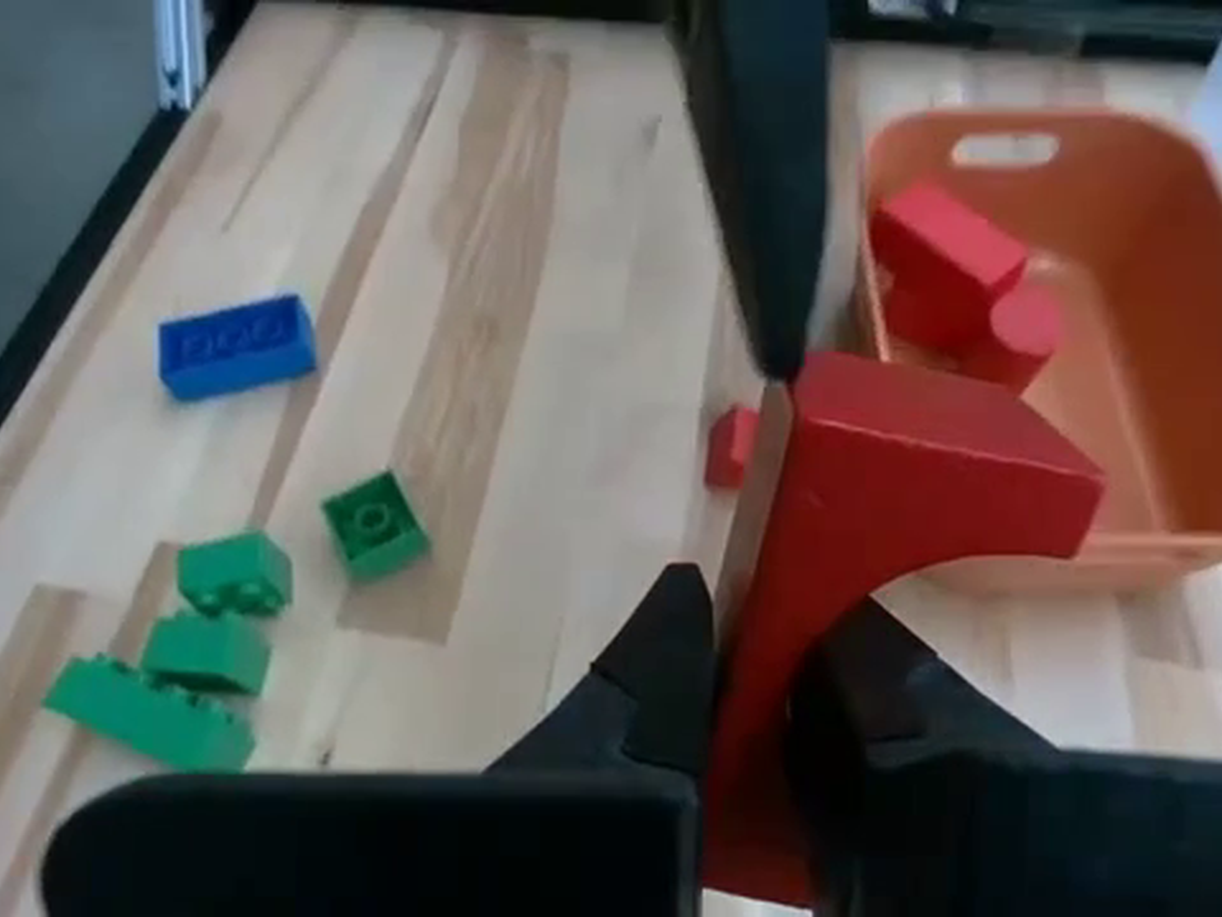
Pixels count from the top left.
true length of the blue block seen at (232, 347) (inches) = 2.7
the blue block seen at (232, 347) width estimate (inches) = 1.5
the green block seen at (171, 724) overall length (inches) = 2.8
